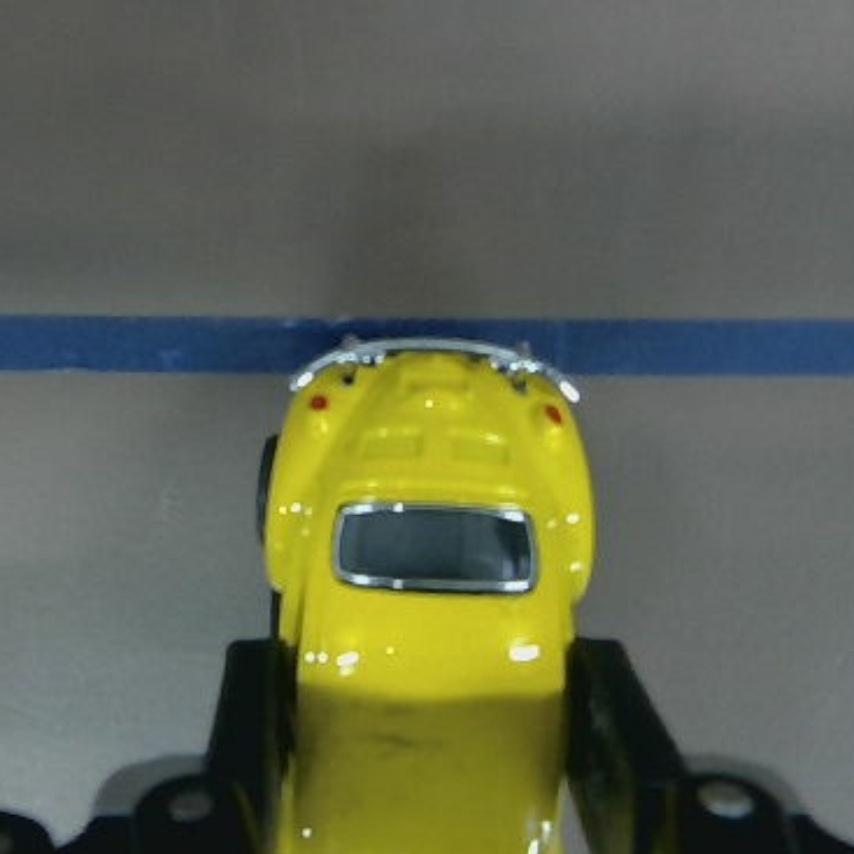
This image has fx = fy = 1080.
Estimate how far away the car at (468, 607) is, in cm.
14.1
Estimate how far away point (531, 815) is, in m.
0.110
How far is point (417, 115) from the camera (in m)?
0.166
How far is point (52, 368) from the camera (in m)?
0.183
